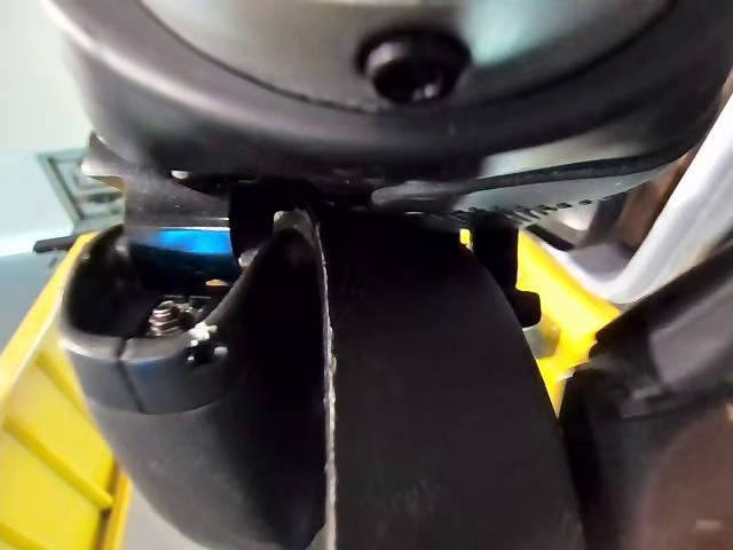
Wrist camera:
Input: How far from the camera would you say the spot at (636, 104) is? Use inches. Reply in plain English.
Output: Roughly 2.1 inches.
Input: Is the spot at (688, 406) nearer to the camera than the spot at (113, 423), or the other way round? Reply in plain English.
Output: The spot at (113, 423) is nearer the lens.
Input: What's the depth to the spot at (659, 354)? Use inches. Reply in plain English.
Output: Estimated at 3.9 inches.
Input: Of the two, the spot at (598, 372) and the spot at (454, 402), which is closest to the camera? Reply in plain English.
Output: It's the spot at (454, 402).
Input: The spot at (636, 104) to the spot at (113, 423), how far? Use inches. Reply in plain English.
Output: Just about 3.7 inches.
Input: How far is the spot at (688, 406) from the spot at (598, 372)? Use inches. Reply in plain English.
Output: It's about 0.9 inches.
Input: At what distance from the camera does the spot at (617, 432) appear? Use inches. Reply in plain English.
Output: The camera is 4.0 inches from the spot at (617, 432).
